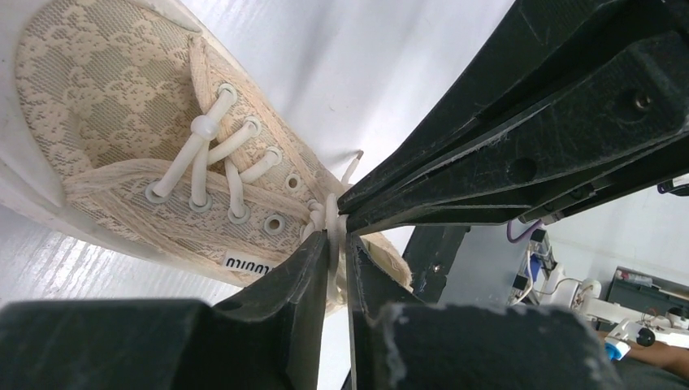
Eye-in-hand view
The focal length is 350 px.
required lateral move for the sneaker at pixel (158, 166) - left
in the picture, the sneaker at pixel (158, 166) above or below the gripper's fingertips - above
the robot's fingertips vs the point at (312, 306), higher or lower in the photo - higher
